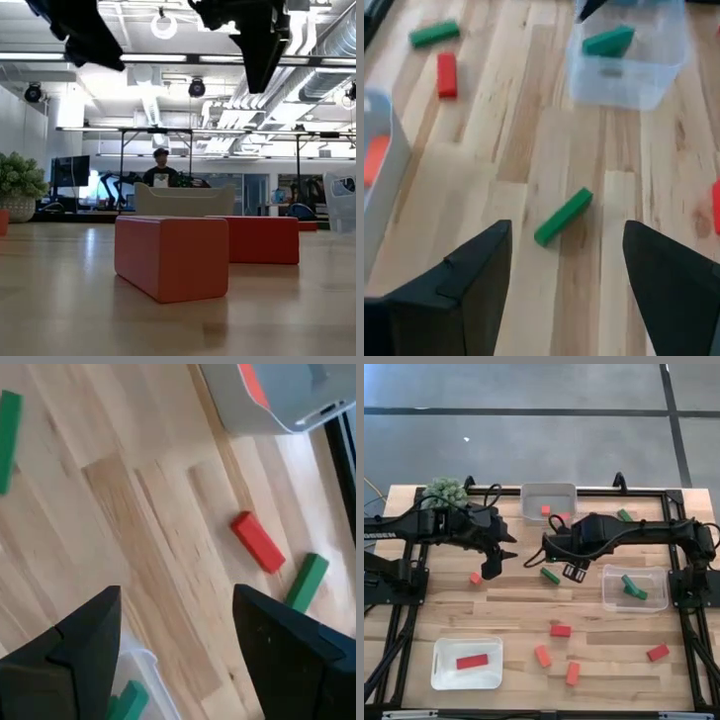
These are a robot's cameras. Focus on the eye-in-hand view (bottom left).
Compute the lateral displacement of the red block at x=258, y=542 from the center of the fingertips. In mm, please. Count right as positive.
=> +108
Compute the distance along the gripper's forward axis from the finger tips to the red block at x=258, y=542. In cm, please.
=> 23.7
